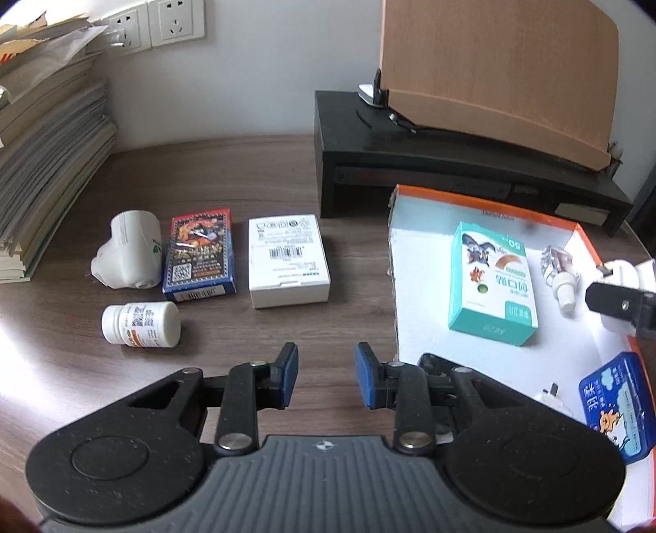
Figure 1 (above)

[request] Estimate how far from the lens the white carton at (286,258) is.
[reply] approx. 0.228 meters
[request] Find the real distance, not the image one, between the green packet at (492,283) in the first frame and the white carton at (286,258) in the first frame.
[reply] approx. 0.160 meters
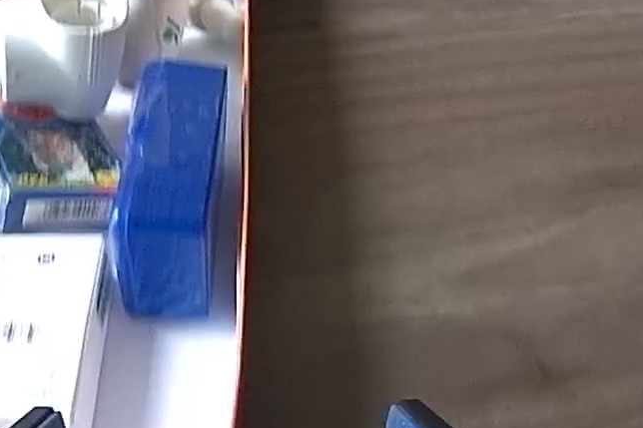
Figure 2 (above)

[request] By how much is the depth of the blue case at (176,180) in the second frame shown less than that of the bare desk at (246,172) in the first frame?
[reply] 0.096 meters
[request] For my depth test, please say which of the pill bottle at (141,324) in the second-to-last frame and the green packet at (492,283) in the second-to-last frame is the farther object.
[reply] the green packet
